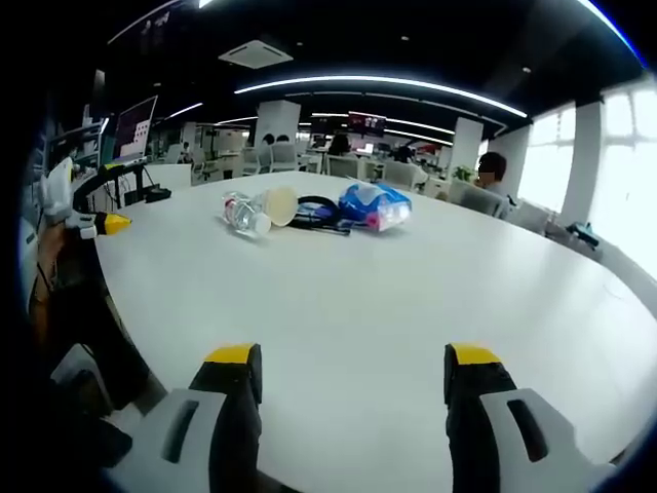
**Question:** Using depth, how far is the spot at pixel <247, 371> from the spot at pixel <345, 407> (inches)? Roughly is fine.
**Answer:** Roughly 3 inches.

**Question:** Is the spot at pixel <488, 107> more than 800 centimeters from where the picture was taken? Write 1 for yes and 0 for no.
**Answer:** 0

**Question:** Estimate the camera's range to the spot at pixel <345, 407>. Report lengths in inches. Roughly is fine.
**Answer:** Somewhere near 5 inches.

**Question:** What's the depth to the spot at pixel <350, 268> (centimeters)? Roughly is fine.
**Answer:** That's 30 centimeters.

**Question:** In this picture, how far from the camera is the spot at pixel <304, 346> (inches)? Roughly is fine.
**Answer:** I'd estimate 7 inches.

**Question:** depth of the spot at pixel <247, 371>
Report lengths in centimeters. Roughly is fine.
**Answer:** Estimated at 8 centimeters.

